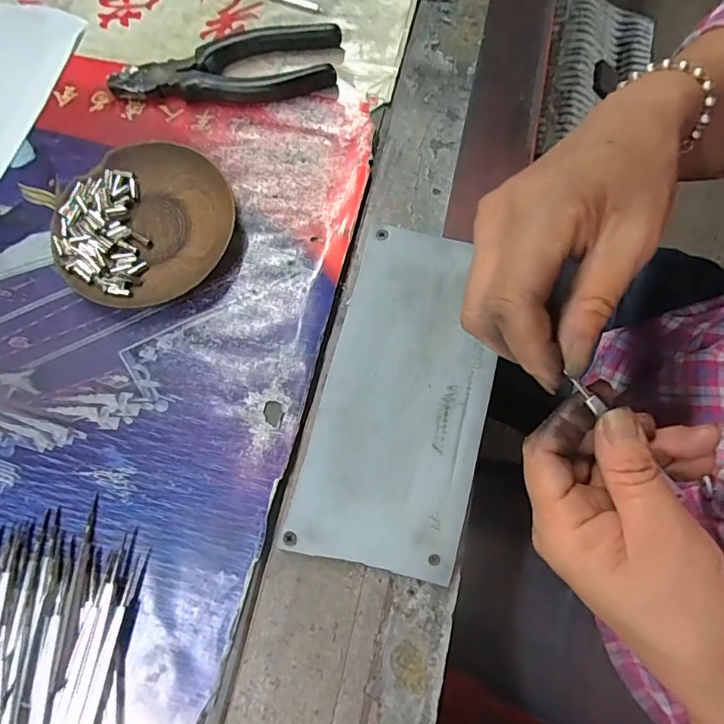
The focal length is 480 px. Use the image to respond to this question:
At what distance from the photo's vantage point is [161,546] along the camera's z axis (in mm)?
268

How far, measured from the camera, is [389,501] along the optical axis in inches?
10.33

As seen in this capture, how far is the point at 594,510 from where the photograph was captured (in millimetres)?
208

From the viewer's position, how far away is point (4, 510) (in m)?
0.275

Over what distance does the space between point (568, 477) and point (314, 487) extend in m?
0.131

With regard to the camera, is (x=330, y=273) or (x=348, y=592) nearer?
(x=348, y=592)

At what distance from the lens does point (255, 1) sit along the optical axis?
372 millimetres

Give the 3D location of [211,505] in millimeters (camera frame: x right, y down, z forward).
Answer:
(-85, 82, 273)

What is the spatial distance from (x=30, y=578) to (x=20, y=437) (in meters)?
0.081

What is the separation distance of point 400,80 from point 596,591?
0.340 metres

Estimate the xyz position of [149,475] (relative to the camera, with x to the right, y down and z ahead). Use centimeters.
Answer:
(-12.3, 6.6, 27.9)

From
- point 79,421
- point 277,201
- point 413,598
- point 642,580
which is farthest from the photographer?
point 277,201

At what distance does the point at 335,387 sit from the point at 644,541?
0.544 feet

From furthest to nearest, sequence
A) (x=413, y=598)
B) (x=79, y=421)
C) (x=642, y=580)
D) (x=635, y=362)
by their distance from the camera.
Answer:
(x=635, y=362) → (x=79, y=421) → (x=413, y=598) → (x=642, y=580)

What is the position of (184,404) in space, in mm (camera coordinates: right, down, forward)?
(-107, 26, 290)

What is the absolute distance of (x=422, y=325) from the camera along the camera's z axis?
0.293 meters

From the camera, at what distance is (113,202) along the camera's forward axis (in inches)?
12.45

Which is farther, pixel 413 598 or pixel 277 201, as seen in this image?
pixel 277 201

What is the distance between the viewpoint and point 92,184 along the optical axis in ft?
1.039

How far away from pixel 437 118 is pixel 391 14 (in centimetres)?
9.6

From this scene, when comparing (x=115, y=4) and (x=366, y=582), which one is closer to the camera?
(x=366, y=582)

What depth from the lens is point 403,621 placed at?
25.4cm

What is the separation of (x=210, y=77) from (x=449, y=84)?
0.169 m
